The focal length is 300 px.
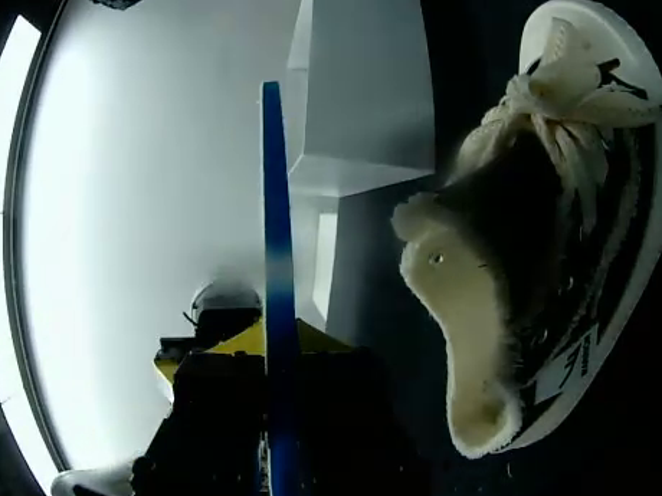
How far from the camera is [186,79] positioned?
51.66 inches

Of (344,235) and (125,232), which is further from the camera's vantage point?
(125,232)

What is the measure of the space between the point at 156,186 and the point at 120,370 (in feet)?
3.931

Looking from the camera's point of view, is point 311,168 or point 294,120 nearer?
point 311,168

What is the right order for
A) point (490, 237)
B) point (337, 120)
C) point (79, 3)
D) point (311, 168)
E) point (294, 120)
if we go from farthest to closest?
point (79, 3)
point (294, 120)
point (311, 168)
point (337, 120)
point (490, 237)

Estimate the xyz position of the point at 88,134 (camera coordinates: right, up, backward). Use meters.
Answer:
(-1.358, 0.622, -1.223)

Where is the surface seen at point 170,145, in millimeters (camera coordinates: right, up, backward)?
(-829, 527, -1360)

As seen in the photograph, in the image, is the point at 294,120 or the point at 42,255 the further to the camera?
the point at 42,255

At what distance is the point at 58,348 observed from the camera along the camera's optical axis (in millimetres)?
1352

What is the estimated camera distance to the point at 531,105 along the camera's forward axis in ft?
0.253

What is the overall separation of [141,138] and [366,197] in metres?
1.422

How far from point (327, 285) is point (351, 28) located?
3.692ft

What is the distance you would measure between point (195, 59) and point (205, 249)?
1.058 metres

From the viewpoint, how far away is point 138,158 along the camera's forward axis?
4.357 feet

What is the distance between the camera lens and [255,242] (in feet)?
5.067

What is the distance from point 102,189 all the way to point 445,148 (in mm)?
1711

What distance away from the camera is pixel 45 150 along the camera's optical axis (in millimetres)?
1153

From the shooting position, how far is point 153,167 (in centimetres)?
135.6

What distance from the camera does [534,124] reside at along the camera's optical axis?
0.083 meters

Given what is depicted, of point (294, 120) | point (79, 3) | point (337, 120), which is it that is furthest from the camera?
point (79, 3)

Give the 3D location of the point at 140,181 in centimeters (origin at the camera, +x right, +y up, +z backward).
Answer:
(-100.1, 33.6, -135.1)

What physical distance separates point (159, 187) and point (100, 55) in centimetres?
98.6

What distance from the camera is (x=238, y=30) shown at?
1.314 meters
